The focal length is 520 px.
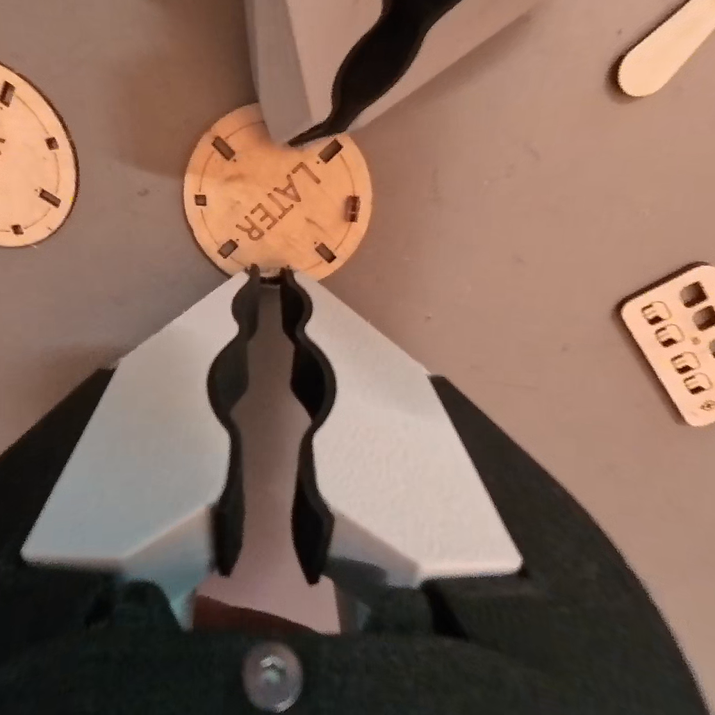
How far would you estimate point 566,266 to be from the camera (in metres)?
0.157

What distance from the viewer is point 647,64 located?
128 mm

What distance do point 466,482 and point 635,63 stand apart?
11.0cm

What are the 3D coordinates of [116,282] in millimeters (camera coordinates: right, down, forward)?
(-78, -24, 153)

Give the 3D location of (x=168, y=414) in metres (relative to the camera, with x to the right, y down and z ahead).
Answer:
(-0.032, 0.009, 0.082)

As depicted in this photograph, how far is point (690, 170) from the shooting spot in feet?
0.473

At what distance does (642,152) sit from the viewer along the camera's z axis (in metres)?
0.141

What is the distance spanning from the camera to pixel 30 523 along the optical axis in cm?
6.3

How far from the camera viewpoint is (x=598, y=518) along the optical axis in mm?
211

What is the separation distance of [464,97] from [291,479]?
141mm

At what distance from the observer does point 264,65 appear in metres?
0.094

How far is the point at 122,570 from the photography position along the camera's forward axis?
61 mm

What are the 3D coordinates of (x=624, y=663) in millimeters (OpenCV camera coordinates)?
(27, 32, 63)

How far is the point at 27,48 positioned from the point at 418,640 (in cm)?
15.4

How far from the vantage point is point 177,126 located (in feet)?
0.424
